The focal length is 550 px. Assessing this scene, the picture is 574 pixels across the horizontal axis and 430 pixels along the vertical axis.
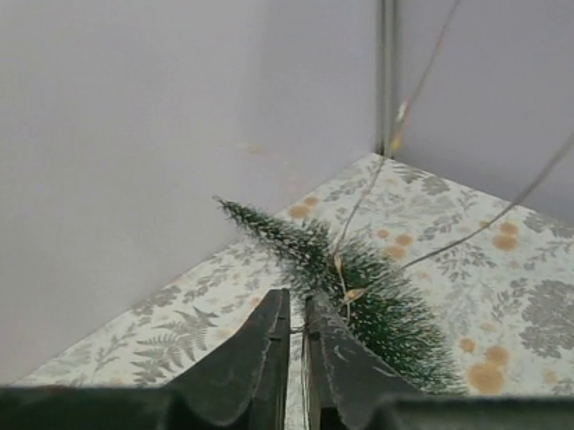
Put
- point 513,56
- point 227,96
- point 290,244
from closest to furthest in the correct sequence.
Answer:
point 290,244, point 227,96, point 513,56

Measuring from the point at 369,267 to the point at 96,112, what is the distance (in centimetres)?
45.2

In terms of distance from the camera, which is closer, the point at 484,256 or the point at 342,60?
the point at 484,256

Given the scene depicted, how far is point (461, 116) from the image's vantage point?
989 mm

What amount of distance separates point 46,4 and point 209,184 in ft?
1.13

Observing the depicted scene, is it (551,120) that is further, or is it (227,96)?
(551,120)

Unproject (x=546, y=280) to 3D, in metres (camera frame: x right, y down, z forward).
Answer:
(0.384, 0.097, 0.785)

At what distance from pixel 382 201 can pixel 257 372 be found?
92.3cm

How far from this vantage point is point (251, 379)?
8.4 cm

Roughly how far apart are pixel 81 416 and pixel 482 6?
3.149ft

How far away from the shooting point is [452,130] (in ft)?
3.33

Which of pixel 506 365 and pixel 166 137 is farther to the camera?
pixel 166 137

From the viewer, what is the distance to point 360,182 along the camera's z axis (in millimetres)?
1054

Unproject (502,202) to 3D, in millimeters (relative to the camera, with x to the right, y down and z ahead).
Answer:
(383, -22, 956)

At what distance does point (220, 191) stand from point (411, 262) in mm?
323

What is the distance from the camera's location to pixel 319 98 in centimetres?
96.3

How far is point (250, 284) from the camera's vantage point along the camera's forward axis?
33.25 inches

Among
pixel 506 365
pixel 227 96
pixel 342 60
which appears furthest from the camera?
pixel 342 60

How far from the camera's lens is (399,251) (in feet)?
2.86

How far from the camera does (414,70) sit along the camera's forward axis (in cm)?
101.7

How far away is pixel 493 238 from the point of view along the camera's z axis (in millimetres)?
875

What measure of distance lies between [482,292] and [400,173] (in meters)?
0.35

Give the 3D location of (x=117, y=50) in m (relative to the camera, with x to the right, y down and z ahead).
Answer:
(-0.203, -0.197, 0.664)
